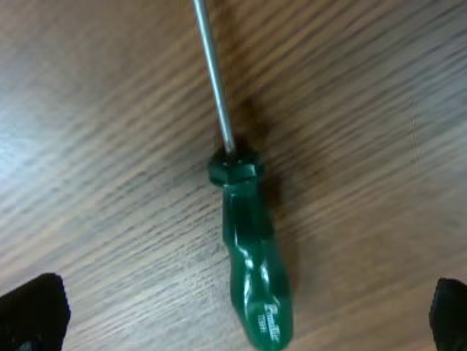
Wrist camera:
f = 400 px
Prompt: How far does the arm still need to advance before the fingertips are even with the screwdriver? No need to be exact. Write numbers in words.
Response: nineteen millimetres

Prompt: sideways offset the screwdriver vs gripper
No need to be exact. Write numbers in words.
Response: right by four millimetres

